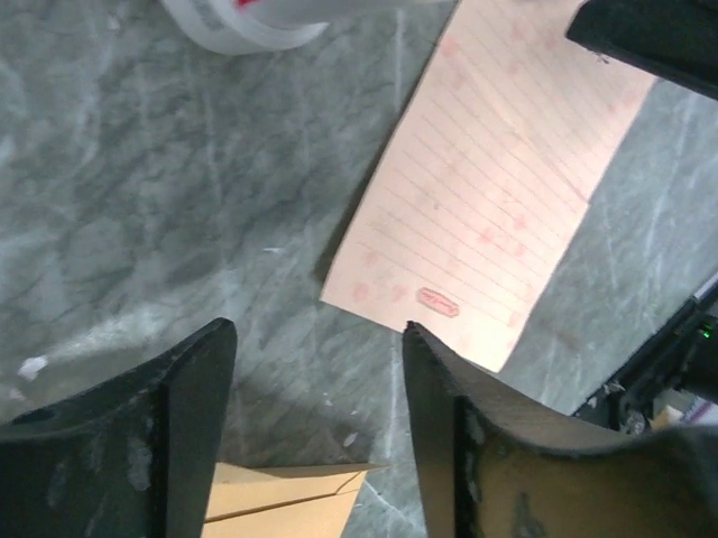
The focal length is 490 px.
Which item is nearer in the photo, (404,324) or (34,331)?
(34,331)

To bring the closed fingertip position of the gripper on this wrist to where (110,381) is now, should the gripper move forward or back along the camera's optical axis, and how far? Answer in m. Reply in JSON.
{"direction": "back", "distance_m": 0.057}

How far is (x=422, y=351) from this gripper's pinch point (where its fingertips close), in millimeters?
44

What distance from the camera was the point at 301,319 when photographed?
0.647 ft

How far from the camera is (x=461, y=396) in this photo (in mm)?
87

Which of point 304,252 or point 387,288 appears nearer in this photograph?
point 304,252

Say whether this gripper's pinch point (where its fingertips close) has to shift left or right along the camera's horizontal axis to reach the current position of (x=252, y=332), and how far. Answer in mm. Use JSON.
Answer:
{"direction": "left", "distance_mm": 28}

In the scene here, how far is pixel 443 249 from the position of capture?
22.9 cm

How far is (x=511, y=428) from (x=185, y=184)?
0.126 meters

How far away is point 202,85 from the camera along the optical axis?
14.9 centimetres

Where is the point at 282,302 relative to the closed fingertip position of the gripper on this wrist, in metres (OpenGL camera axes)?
(-0.018, 0.005, -0.041)

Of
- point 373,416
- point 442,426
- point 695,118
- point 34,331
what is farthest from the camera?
point 695,118

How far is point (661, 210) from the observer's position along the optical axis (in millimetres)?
332

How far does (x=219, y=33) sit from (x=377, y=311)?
135 millimetres

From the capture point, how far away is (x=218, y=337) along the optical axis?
0.406 feet

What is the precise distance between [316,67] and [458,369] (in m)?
0.117

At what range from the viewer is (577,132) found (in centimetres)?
25.7

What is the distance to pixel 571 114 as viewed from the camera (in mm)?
249

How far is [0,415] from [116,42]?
11.9cm

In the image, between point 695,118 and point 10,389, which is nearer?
point 10,389

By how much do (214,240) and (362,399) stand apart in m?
0.111

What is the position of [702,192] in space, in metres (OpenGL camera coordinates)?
(0.249, 0.056, -0.359)

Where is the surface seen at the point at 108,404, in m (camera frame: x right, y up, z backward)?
(-0.042, -0.023, -0.080)

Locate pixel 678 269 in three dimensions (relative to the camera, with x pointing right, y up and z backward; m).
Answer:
(0.243, -0.001, -0.377)

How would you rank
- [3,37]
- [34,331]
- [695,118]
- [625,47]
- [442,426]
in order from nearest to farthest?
[442,426] < [3,37] < [34,331] < [625,47] < [695,118]

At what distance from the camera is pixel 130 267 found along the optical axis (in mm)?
154

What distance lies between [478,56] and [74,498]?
207 millimetres
